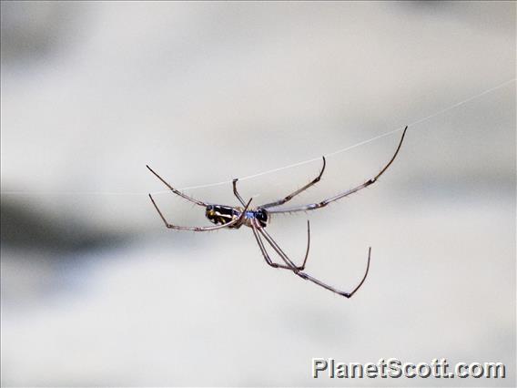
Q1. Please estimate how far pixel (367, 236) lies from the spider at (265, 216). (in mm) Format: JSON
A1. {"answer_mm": 25}

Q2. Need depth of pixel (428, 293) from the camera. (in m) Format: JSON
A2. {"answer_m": 0.110}

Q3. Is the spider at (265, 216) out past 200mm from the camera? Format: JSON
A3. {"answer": false}

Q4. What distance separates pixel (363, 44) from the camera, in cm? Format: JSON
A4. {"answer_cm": 10.4}

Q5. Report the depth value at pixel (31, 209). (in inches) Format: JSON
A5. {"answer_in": 4.6}

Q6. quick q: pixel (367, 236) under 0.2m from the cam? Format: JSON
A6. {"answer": true}

